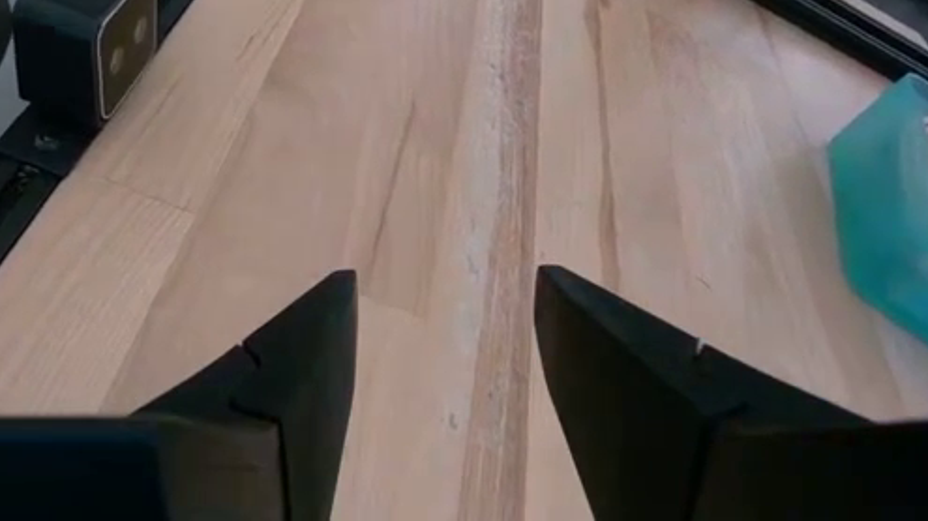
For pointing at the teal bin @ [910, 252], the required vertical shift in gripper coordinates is down.
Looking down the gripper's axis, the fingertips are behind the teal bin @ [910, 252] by 23 cm.
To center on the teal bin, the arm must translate right.
